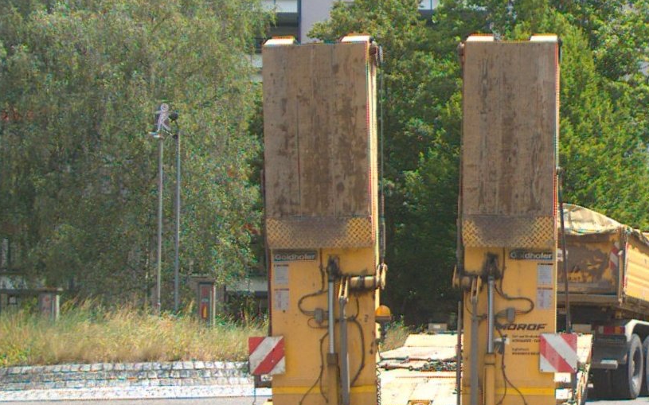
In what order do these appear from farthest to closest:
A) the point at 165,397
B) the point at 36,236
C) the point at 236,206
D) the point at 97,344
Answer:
the point at 236,206 → the point at 36,236 → the point at 97,344 → the point at 165,397

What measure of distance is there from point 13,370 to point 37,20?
26756mm

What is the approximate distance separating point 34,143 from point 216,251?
7.13 metres

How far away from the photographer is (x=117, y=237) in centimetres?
4653

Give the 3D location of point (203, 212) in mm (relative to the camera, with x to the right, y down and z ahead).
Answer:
(-4197, 351, 46315)

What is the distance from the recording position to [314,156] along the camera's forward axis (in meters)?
9.84

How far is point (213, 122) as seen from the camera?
155 ft

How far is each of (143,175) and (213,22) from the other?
6036 mm

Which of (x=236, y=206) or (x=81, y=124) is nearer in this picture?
(x=81, y=124)

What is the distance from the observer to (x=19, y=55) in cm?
5181

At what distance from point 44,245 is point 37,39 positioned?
7.63 metres

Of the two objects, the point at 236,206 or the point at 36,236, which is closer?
the point at 36,236

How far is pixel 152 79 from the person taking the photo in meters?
48.5

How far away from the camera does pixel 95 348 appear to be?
901 inches

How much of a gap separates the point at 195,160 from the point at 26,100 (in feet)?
20.2

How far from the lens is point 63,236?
48.7m

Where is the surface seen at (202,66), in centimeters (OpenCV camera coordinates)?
(-442, -476, 4896)

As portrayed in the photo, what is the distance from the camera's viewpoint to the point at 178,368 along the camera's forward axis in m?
22.4

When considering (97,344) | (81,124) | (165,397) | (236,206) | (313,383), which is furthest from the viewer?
(236,206)

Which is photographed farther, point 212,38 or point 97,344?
point 212,38

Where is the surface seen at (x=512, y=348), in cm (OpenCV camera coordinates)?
(140, 105, 956)

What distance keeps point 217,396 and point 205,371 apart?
7.31ft

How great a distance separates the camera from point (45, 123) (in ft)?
152
